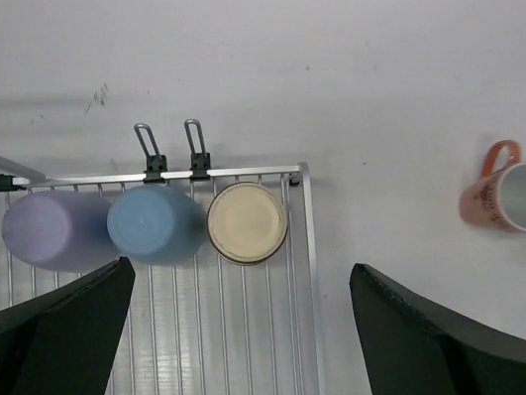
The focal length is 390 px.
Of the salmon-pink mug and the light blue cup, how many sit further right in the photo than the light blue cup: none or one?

One

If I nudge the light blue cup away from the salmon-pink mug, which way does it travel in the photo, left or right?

Left

